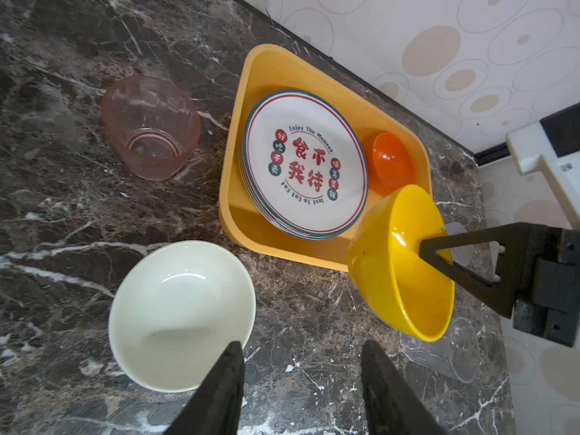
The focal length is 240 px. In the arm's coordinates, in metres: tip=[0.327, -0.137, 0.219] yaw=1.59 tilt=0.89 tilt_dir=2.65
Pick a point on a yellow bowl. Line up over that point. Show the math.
Yellow bowl: at (407, 292)
Where the gripper would land: (201, 317)
Error right in the picture ≈ 0.151 m
Error up in the picture ≈ 0.022 m
Picture right, in the arm's axes = (cos(yaw), sin(yaw)) = (cos(1.59), sin(1.59)) = (-0.019, 1.000)
Picture up, in the arm's axes = (-sin(yaw), cos(yaw)) = (-1.000, -0.019)
Move = error right * picture right + error up * picture up = 0.151 * (-0.019, 1.000) + 0.022 * (-1.000, -0.019) = (-0.025, 0.151) m
New position = tip + move = (0.327, -0.137) + (-0.025, 0.151) = (0.302, 0.014) m
Length of the move = sqrt((-0.025)^2 + 0.151^2) = 0.153 m
Lined up before moving (within 0.02 m)? 0.153 >= 0.02, so no
